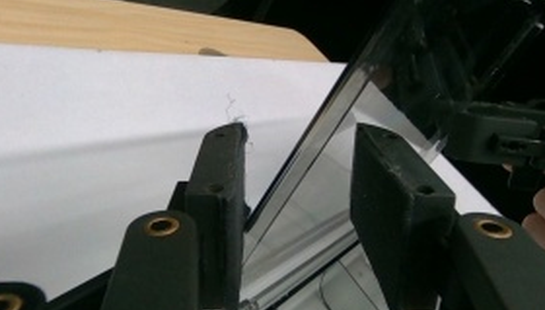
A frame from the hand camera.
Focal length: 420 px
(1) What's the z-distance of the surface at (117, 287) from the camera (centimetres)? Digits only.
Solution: 5.5
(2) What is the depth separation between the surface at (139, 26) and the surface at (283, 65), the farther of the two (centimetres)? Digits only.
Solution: 7.3
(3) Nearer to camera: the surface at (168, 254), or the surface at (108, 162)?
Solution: surface at (168, 254)
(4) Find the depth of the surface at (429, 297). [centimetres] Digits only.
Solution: 8.0
